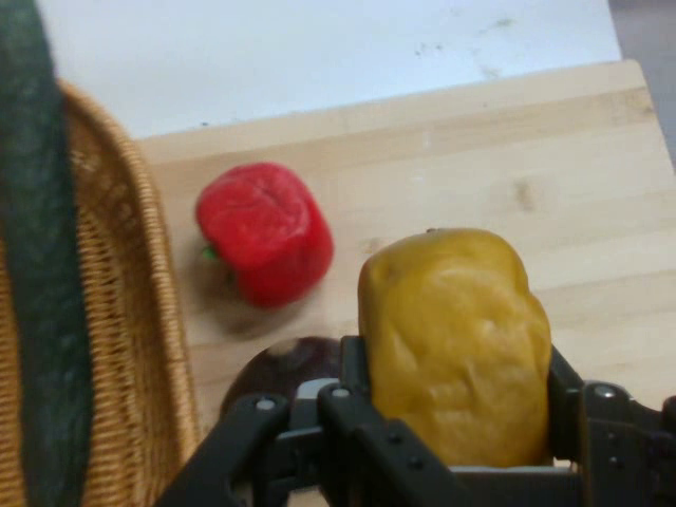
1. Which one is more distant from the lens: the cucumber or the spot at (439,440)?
That would be the cucumber.
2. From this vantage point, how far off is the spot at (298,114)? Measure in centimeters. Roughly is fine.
The spot at (298,114) sits about 42 cm away.
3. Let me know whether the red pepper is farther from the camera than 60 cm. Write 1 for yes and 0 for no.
0
